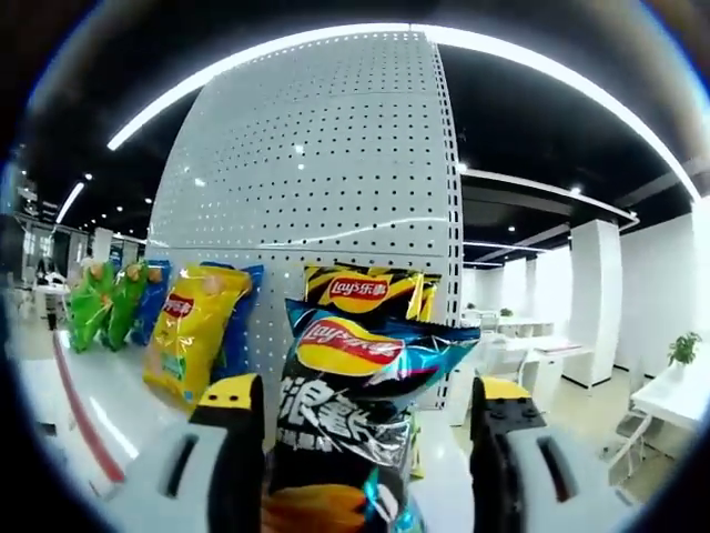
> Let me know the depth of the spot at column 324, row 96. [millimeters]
approx. 356 millimeters
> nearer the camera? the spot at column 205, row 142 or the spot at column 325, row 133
the spot at column 325, row 133
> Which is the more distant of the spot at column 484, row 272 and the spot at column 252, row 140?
the spot at column 484, row 272
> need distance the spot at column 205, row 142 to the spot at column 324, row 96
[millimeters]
approx. 302 millimeters
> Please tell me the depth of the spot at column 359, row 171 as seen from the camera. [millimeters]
approx. 327 millimeters
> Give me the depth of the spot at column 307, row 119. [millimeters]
approx. 354 millimeters
